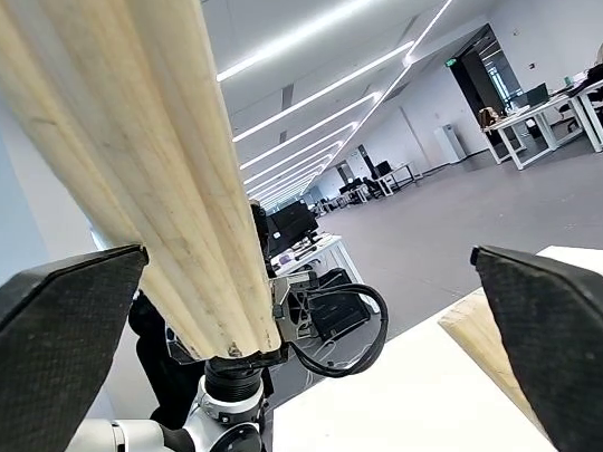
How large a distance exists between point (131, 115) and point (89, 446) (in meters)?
0.322

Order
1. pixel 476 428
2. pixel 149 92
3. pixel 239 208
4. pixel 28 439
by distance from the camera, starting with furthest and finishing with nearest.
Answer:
pixel 476 428 → pixel 239 208 → pixel 149 92 → pixel 28 439

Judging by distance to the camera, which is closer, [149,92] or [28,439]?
[28,439]

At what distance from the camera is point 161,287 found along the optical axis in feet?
0.382

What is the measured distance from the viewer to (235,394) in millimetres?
326

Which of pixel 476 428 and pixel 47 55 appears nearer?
pixel 47 55

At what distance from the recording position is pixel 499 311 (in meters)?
0.083

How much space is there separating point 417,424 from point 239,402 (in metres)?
0.288

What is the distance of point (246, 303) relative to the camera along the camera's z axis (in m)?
0.141

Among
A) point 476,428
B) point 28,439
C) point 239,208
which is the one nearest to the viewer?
point 28,439

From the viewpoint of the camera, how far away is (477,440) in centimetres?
39.5

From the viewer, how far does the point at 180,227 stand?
0.101 metres

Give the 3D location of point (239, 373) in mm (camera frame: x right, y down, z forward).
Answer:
(-58, 138, 316)

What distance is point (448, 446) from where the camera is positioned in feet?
1.344

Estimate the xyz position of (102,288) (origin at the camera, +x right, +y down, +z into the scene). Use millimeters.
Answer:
(-45, 14, 77)

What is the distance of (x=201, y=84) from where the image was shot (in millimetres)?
81

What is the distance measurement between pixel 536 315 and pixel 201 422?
1.147 feet

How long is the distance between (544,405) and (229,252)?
0.305 feet

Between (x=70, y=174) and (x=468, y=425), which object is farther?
(x=468, y=425)

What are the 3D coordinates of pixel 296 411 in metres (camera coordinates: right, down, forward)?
(-0.010, 0.379, 0.685)

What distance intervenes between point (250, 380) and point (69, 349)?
287 millimetres

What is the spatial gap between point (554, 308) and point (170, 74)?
0.303 feet

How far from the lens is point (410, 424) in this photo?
47.8 centimetres
